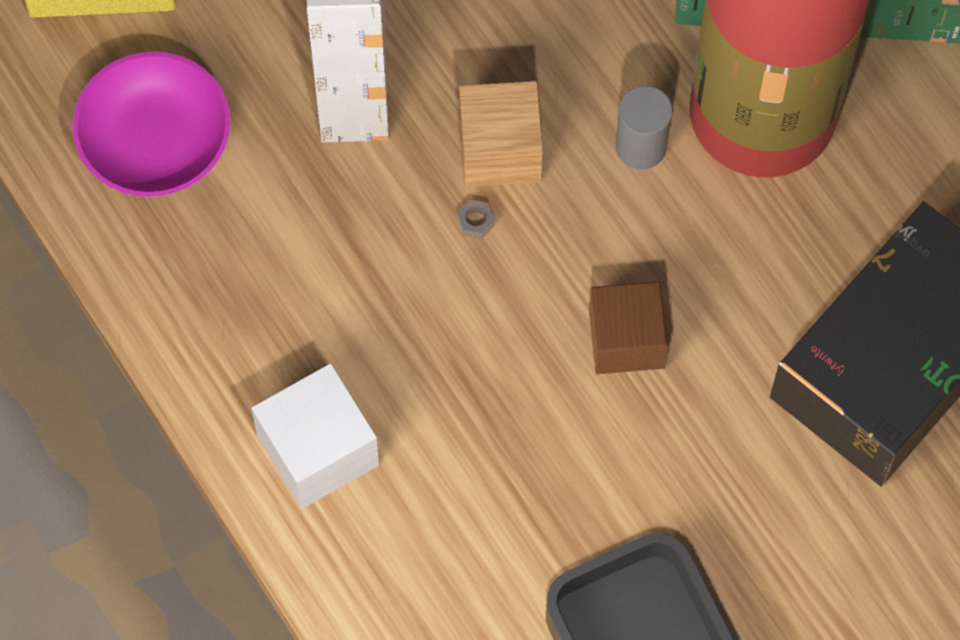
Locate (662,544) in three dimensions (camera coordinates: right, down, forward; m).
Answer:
(0.101, 0.124, 1.800)

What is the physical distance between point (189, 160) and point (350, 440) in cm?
21.6

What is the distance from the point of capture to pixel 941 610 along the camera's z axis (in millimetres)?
1817

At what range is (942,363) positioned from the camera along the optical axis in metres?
1.803

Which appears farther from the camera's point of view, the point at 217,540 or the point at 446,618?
the point at 217,540

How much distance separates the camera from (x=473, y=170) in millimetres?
1882

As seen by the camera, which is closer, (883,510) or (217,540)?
(883,510)

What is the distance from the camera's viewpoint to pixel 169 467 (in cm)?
253.1

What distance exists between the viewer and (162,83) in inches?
75.50

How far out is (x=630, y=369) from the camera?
1.860 meters

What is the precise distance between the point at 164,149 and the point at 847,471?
44.0 centimetres

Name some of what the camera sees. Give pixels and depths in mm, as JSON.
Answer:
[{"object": "nut", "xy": [479, 209], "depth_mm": 1893}, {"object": "box", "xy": [883, 351], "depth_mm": 1806}]

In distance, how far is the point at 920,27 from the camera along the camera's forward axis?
191.9 cm

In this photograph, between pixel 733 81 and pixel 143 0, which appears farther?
pixel 143 0

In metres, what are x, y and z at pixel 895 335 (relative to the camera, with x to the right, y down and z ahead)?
(0.231, 0.009, 1.809)

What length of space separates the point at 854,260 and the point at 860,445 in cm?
13.0

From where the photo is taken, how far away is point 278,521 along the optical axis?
1834 millimetres

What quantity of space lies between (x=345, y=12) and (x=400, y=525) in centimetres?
29.5
